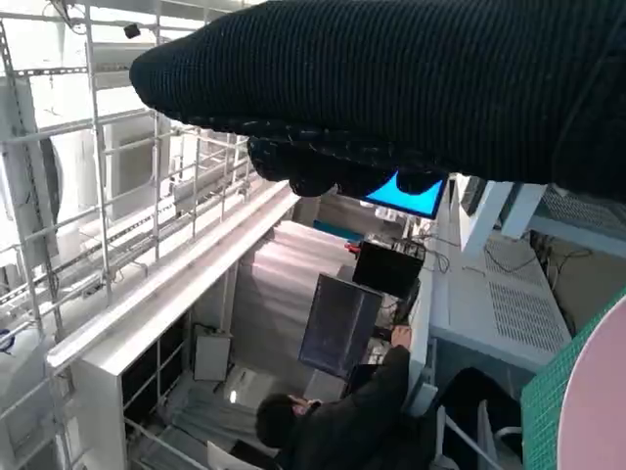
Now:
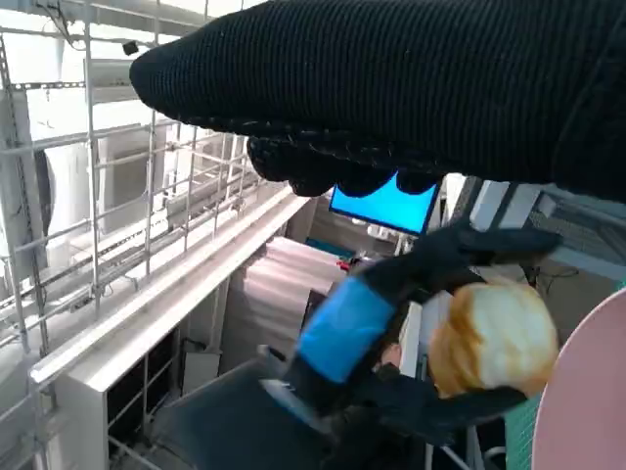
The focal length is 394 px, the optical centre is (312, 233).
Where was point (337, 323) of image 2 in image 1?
moved
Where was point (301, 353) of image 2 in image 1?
moved
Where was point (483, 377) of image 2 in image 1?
moved
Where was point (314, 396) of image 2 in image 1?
moved
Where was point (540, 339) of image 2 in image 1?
moved
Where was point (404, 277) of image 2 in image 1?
moved
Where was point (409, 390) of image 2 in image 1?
moved
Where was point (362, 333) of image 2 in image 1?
moved
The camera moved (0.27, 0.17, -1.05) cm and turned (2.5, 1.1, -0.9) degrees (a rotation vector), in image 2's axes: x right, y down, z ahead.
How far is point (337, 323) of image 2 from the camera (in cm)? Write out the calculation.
Same point in image 1: it moved, so can't triangulate
Depth by eye ≈ 16.0 cm
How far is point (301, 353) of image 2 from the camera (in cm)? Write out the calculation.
Same point in image 1: it moved, so can't triangulate
Depth by eye ≈ 16.4 cm
